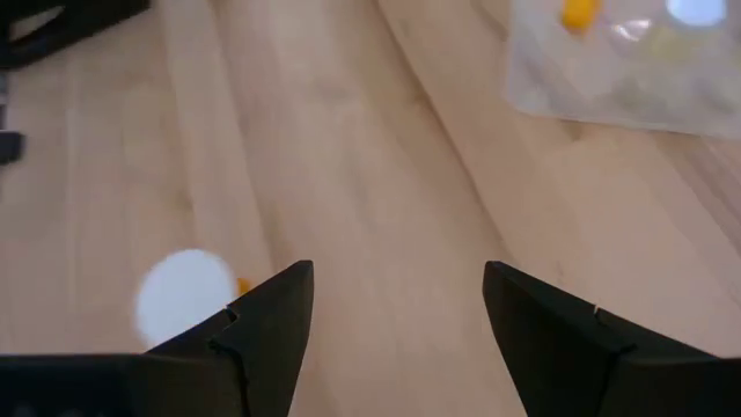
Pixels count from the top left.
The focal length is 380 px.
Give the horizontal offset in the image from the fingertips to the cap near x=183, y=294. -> Close to 96 mm left.
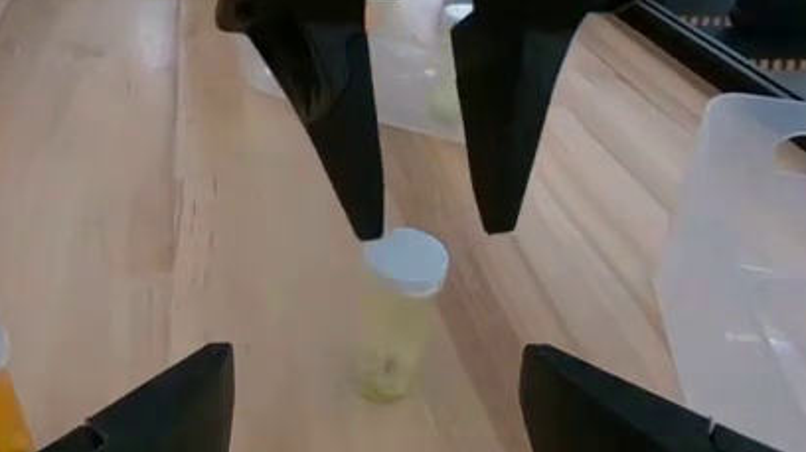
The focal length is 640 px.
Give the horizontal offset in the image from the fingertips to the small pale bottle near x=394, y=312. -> Close to 13 mm right.
